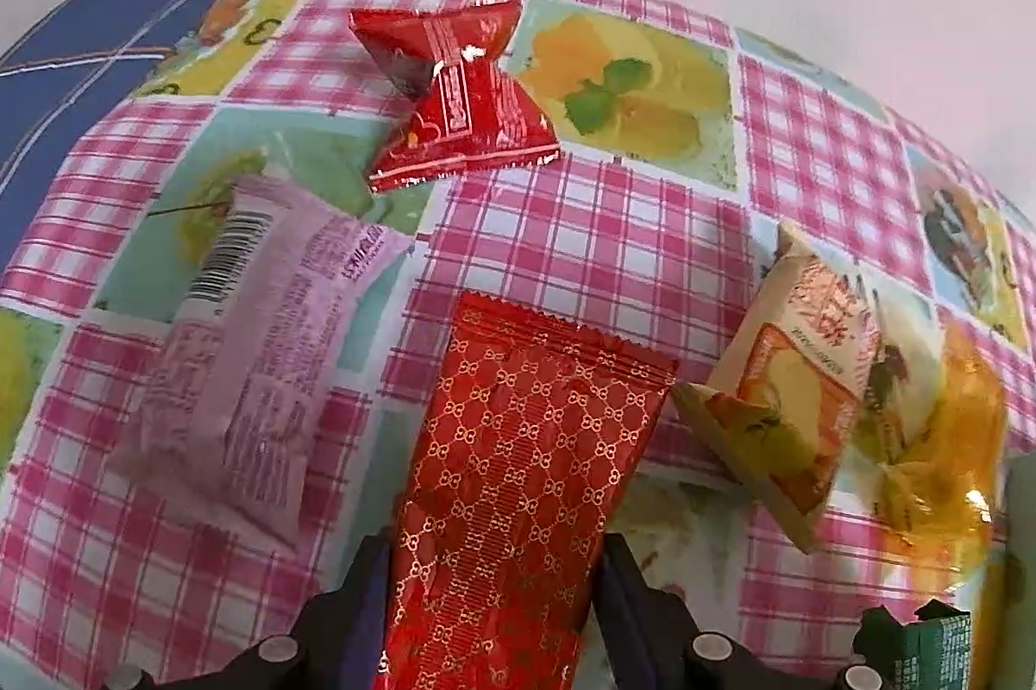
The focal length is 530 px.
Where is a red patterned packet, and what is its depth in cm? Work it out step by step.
Position in the image: (535, 433)
Endpoints: (397, 522), (590, 577)
Apparent span = √((590 − 397)² + (577 − 522)²) = 201 px
Real span ≈ 4.5 cm
Distance from the camera = focal length × real span ÷ apparent span = 530 × 4.5 ÷ 201 = 11.9 cm
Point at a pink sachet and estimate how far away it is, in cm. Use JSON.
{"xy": [219, 433], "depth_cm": 11.4}
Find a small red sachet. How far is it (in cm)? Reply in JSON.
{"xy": [473, 118], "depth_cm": 16.8}
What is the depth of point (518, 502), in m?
0.12
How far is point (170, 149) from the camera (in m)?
0.19
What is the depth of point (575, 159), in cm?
19.9
